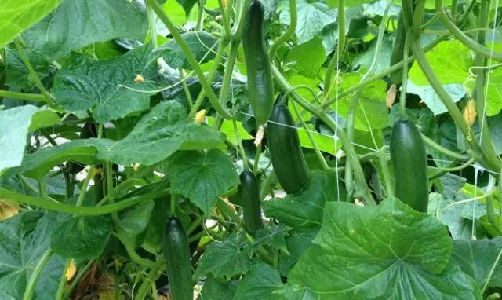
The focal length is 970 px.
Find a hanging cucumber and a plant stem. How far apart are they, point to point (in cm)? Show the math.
Hanging cucumber: pixel (409, 165), depth ≈ 141.4 cm
Plant stem: pixel (452, 107), depth ≈ 144.7 cm
Difference in the image plane ≈ 11.0 cm
Depth difference = 144.7 - 141.4 = 3.3 cm
Straight-line distance = √(difference in the image plane² + depth difference²) = √(11.0² + 3.3²) = 11.5 cm
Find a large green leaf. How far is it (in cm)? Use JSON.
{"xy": [161, 137], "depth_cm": 144.0}
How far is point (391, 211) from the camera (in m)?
1.291
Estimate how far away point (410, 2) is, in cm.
144.9
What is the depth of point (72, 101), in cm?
159.9
